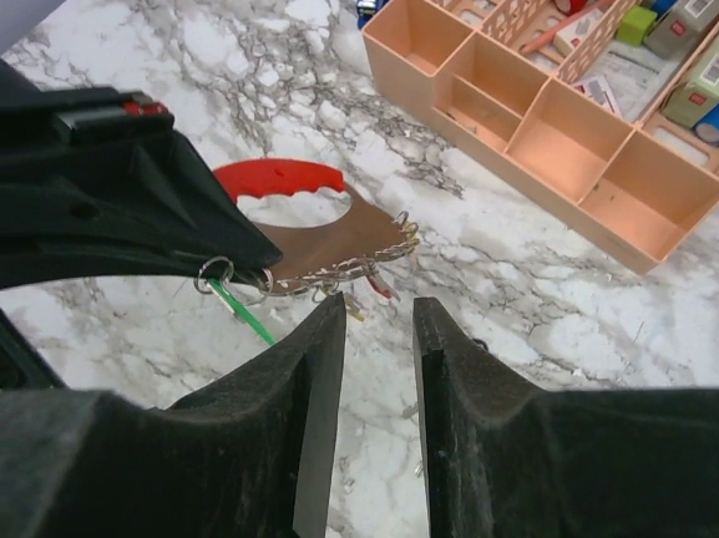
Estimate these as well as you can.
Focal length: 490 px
Relative to the red curved handle, is the gripper positioned on the left or the right in this image? -> Right.
Relative to the red curved handle, which way is the peach slotted organizer located at <444, 42> in the photo: right or left? -> Right.
The red curved handle is the goal: which vertical direction on screen gets the peach slotted organizer located at <444, 42> there? -> Down.
If the robot picked up the red curved handle and carried it to the peach slotted organizer located at <444, 42>, would that object end up farther from the camera or closer to it than where it started? -> Farther.
